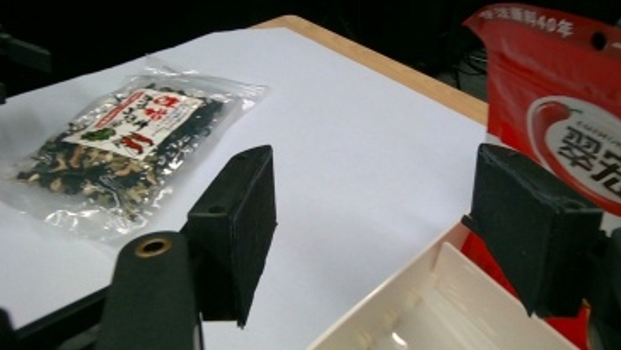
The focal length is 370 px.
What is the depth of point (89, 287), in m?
0.300
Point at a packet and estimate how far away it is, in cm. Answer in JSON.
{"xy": [91, 183], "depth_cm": 35.9}
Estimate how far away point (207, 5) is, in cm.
110.2
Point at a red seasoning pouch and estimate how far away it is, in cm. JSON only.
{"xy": [597, 86], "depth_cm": 17.1}
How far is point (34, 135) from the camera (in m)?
0.439
